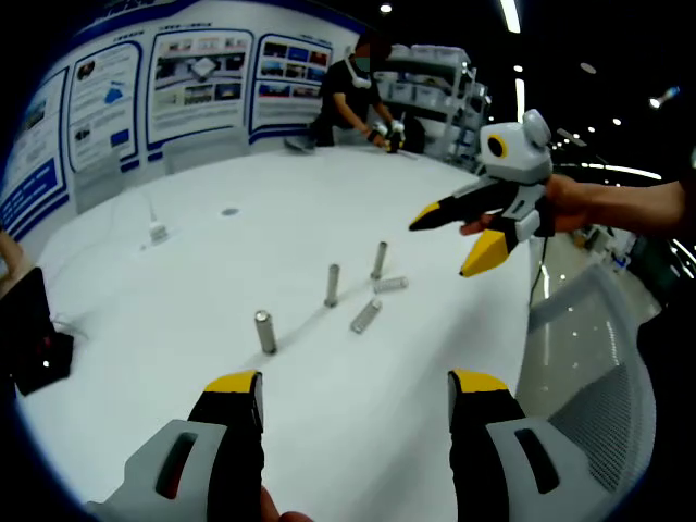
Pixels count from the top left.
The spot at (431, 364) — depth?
approx. 8.9 inches

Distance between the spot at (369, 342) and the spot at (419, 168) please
approx. 44.6 inches

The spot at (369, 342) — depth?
approx. 9.6 inches

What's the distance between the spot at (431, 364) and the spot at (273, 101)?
approx. 97.1 inches

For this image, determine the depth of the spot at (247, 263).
approx. 12.6 inches

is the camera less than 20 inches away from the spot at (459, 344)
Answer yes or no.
yes

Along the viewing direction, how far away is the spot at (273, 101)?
approx. 69.2 inches

